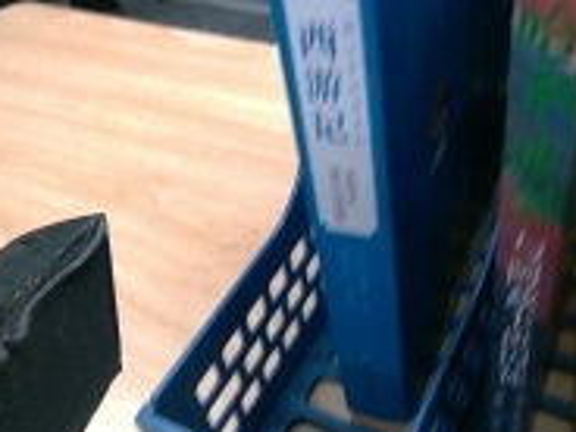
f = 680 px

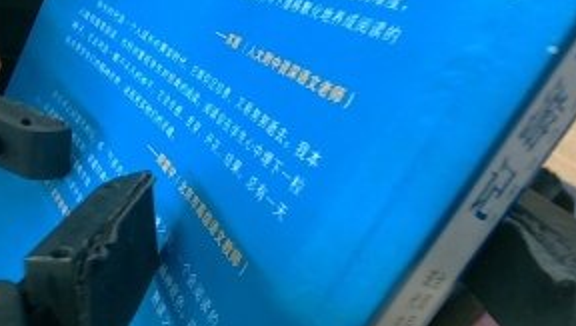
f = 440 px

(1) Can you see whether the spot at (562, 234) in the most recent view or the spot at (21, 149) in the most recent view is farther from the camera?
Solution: spot at (21, 149) in the most recent view
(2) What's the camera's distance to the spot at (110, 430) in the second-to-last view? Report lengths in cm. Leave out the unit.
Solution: 32.4
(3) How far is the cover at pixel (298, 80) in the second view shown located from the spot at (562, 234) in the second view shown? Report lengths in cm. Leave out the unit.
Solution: 4.9
